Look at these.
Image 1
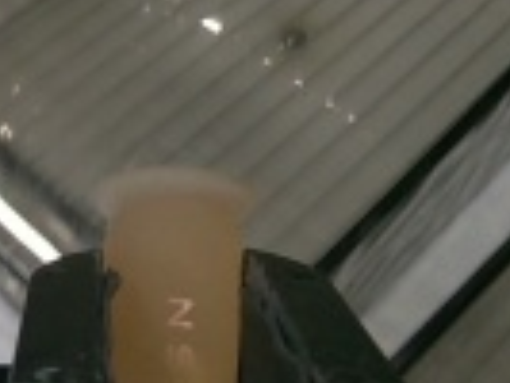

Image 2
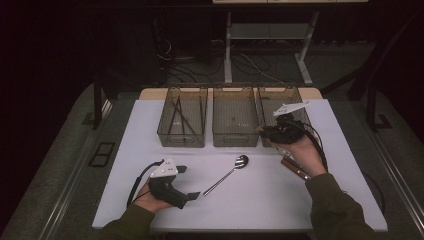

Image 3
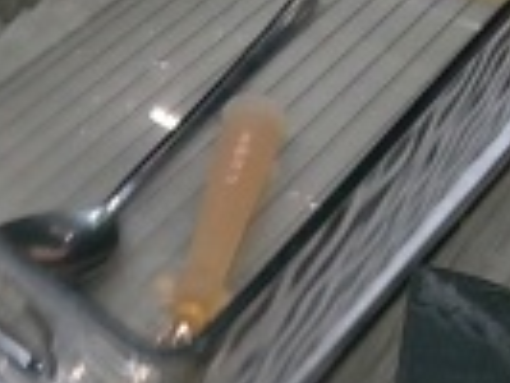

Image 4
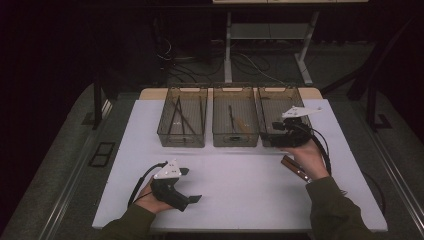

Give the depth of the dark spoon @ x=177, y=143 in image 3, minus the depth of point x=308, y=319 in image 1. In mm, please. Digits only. 204
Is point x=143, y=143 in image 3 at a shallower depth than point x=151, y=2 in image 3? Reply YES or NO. YES
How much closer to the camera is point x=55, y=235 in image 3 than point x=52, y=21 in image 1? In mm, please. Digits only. 40
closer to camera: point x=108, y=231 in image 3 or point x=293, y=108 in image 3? point x=108, y=231 in image 3
